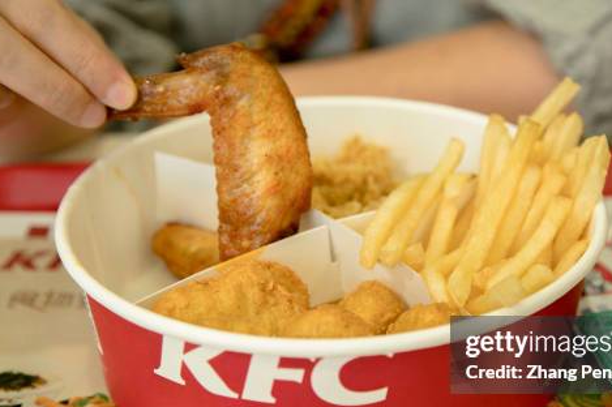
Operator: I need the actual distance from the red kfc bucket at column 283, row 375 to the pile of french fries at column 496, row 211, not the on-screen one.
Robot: About 0.109 meters
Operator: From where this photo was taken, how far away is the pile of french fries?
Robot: About 0.521 meters
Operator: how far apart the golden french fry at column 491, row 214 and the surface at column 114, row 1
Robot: About 0.333 meters
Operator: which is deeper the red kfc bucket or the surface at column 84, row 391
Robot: The surface at column 84, row 391
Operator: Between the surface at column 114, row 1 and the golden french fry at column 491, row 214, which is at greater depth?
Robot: The surface at column 114, row 1
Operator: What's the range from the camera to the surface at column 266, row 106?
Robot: About 0.542 meters
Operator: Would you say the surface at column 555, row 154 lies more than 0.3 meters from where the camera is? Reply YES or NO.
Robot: YES
